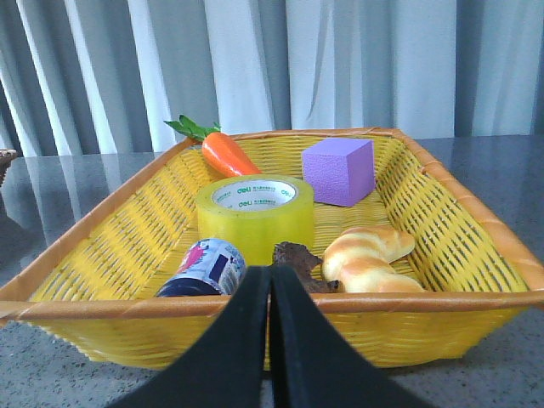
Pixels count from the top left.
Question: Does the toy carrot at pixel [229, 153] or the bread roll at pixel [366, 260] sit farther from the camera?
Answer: the toy carrot

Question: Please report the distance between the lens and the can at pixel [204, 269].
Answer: 28.1 centimeters

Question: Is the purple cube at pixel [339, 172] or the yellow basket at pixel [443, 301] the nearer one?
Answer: the yellow basket

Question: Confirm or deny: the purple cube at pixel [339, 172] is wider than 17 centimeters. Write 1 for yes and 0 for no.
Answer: 0

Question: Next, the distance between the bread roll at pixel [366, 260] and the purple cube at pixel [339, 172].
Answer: 18.6 centimeters

